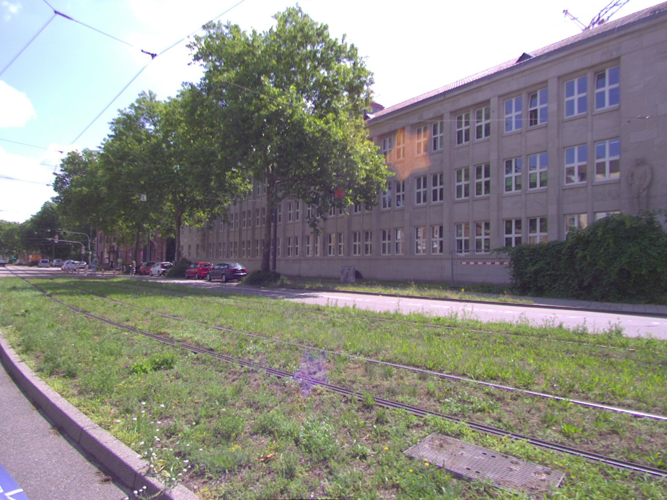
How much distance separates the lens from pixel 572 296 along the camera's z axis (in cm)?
1660

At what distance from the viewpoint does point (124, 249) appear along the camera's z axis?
2940 inches

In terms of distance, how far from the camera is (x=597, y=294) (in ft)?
52.9

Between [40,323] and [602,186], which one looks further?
[602,186]

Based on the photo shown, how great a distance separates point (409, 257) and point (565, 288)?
13497 mm

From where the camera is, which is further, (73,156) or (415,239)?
(73,156)

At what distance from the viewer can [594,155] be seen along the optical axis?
855 inches

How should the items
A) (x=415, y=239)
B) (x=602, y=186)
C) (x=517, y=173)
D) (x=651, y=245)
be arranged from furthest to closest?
(x=415, y=239) → (x=517, y=173) → (x=602, y=186) → (x=651, y=245)

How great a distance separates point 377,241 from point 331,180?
13.0 meters

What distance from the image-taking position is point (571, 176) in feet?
79.9

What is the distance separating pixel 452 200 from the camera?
91.0ft

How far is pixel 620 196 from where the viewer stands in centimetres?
2078

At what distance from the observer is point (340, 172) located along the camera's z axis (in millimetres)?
23753

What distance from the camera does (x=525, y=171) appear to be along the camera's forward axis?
79.6 feet

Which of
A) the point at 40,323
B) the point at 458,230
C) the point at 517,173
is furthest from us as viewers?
the point at 458,230

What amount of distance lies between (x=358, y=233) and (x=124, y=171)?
1949cm

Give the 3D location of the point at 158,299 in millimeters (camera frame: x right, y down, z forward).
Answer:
(-5773, 1603, 13419)

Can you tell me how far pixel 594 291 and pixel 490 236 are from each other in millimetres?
15041

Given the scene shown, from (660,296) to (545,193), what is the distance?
9.54 meters

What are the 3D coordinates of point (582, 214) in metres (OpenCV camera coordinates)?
(12.77, -1.77, 22.11)

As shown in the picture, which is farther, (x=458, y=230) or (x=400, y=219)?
(x=400, y=219)

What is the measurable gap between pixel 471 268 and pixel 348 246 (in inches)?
459

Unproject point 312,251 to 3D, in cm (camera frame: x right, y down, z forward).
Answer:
(-202, 16, 3921)
